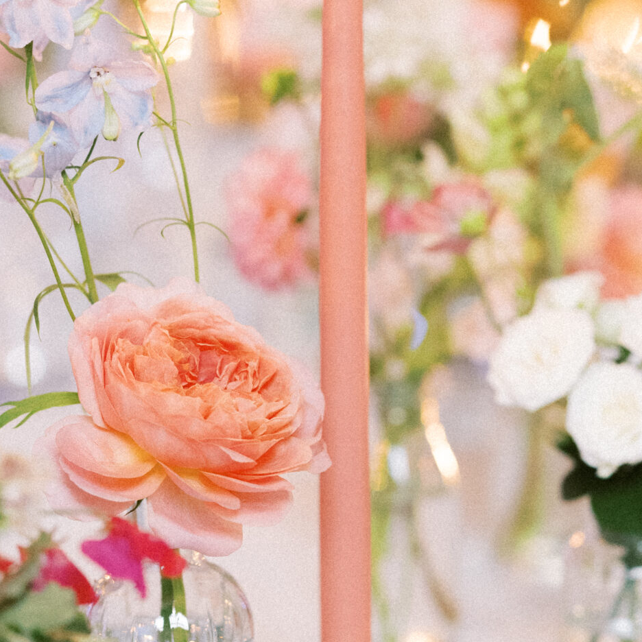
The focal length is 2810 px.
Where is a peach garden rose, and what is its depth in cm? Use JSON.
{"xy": [184, 415], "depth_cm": 78.8}
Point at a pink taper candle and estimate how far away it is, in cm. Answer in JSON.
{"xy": [347, 291], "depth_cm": 85.2}
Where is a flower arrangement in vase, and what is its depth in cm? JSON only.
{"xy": [133, 346], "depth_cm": 80.9}
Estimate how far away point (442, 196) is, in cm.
102.9
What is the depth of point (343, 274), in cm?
85.3
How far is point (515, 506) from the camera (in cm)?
116.7
